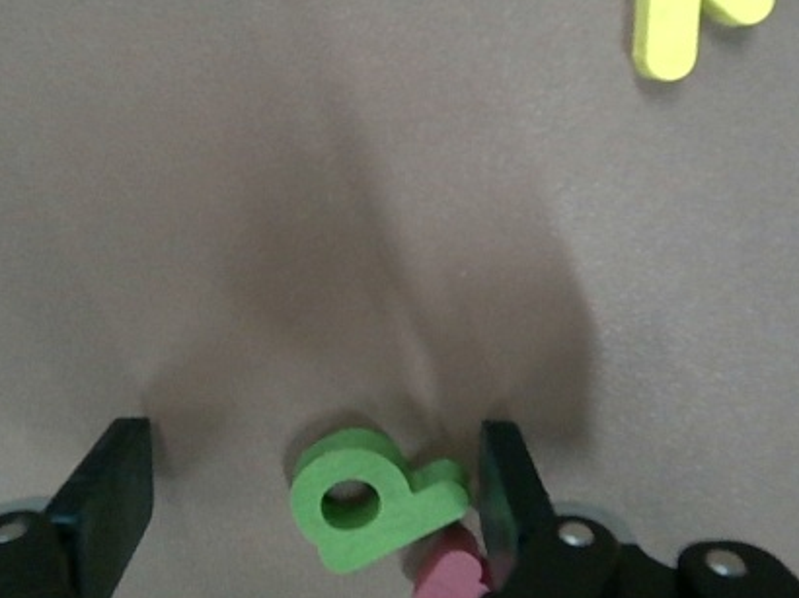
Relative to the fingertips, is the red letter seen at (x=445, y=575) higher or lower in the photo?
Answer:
lower
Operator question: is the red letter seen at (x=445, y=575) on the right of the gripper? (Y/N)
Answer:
Y
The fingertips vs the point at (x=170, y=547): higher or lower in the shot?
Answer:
higher
